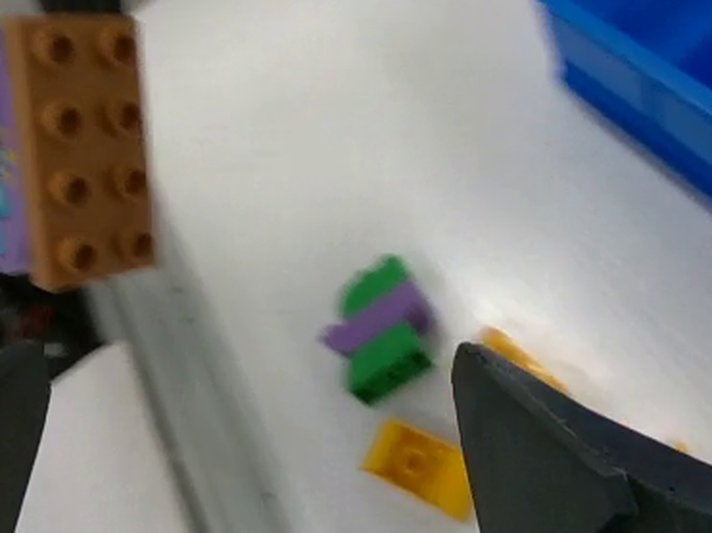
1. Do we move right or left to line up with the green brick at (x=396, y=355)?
Right.
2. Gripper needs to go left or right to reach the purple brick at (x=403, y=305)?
Right.
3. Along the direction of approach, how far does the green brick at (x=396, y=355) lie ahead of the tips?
5.5 inches.
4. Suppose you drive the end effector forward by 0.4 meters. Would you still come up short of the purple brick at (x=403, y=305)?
No.
